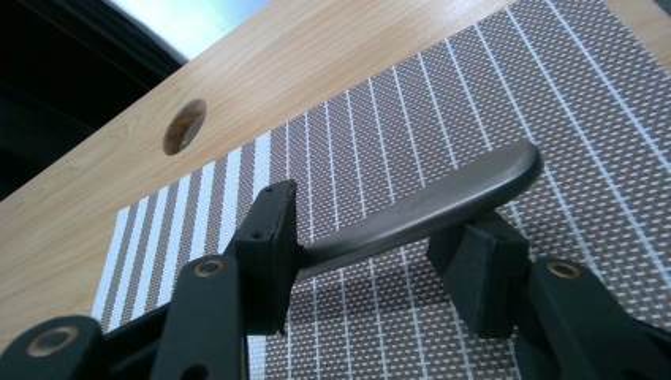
the spot at pixel 141,62 depth estimate	170.2cm
the spot at pixel 448,76 distance from viewpoint	14.3cm
deeper of the spot at pixel 187,57 and the spot at pixel 524,292	the spot at pixel 187,57
the spot at pixel 252,21 camera distance	27.0cm
3D dist the spot at pixel 352,132 to the spot at pixel 448,76	4.7cm
distance from camera to the spot at pixel 352,132	16.0cm
